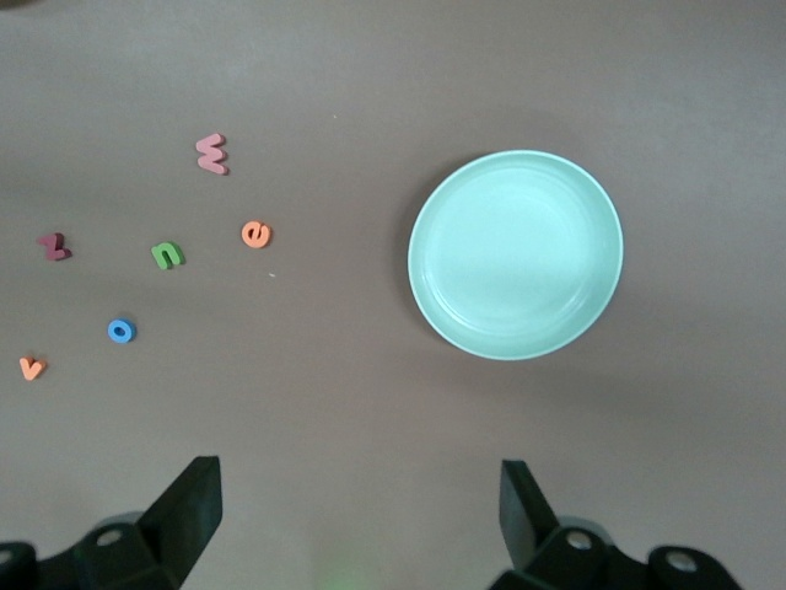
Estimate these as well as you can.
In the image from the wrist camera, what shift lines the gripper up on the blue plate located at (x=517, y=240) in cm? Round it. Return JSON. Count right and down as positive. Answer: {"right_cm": 13, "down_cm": -8}
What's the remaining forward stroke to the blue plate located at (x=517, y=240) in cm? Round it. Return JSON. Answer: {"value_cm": 30}
